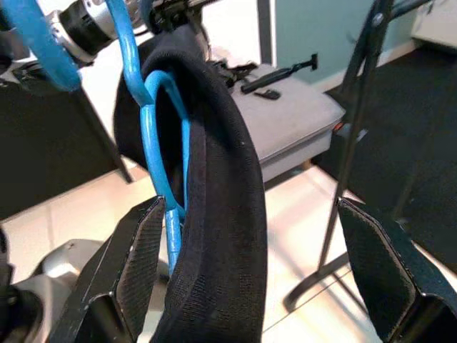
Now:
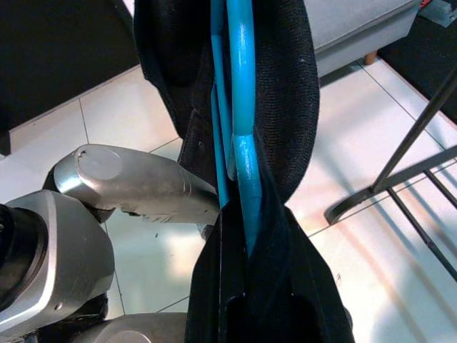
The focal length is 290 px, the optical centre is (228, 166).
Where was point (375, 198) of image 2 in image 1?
[325, 282]
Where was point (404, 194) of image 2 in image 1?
[349, 278]
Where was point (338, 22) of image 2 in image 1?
[275, 140]
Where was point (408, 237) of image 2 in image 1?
[358, 319]
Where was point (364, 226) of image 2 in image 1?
[319, 312]
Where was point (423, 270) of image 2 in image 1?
out of view
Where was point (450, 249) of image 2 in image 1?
hidden
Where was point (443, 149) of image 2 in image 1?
hidden
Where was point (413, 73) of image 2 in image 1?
[341, 176]
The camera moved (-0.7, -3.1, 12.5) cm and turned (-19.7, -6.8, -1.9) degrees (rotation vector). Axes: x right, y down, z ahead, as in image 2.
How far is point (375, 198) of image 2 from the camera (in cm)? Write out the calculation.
In image 1: (325, 282)
Lens distortion: small
Corrected for the turn = (325, 282) rotated by (19.7, 6.8, 1.9) degrees = (354, 183)
Disparity in x = 354 − 375 = -21 px
Pixels from centre = 354 − 228 = 126 px
Depth = (focal length × move right − pixels from centre × move ahead) / disparity = (290 × (-0.7) − 126 × 12.5) / (-21) = (-203 − 1575) / (-21) = -1778 / (-21) = 84.7 cm
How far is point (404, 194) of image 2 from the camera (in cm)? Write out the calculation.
In image 1: (349, 278)
Lens distortion: small
Corrected for the turn = (349, 278) rotated by (19.7, 6.8, 1.9) degrees = (379, 181)
Disparity in x = 379 − 404 = -25 px
Pixels from centre = 379 − 228 = 151 px
Depth = (focal length × move right − pixels from centre × move ahead) / disparity = (290 × (-0.7) − 151 × 12.5) / (-25) = (-203 − 1887.5) / (-25) = -2090.5 / (-25) = 83.6 cm
